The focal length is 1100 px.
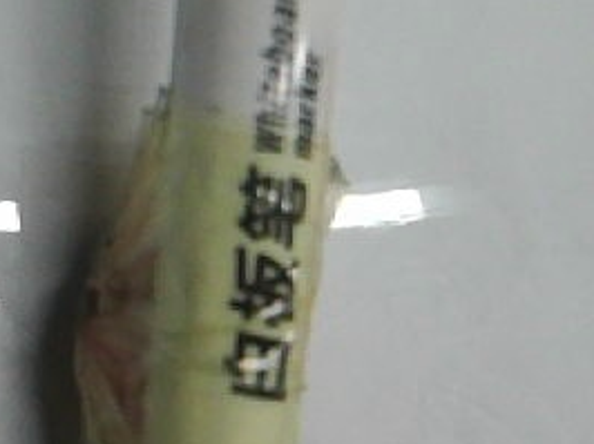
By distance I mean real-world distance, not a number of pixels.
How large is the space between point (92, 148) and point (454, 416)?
6.5cm

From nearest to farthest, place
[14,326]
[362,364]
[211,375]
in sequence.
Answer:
[211,375] → [14,326] → [362,364]

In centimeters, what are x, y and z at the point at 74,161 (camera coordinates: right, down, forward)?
(-2.4, -0.7, 11.9)

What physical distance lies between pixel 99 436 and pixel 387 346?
0.160 ft

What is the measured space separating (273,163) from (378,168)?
0.045m

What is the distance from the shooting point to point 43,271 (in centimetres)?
11.9

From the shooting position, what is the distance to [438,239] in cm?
14.8

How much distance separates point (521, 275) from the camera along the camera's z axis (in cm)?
15.6

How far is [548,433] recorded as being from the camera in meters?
0.162

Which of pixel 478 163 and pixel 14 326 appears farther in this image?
pixel 478 163

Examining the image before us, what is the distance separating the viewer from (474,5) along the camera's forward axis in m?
0.146

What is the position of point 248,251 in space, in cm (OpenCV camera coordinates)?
(-0.4, 0.3, 9.8)

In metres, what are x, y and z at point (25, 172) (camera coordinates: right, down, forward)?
(-0.029, -0.005, 0.117)

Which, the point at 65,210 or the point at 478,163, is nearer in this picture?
the point at 65,210

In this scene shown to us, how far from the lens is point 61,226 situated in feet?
0.391

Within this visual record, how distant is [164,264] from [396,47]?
5.3cm

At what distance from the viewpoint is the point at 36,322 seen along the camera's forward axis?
0.391 ft

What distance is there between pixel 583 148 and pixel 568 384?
34 mm

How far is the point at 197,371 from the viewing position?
0.098 metres

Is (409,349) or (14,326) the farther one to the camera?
(409,349)

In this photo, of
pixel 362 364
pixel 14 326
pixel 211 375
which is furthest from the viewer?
pixel 362 364

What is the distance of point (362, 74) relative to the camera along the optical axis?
0.138 metres
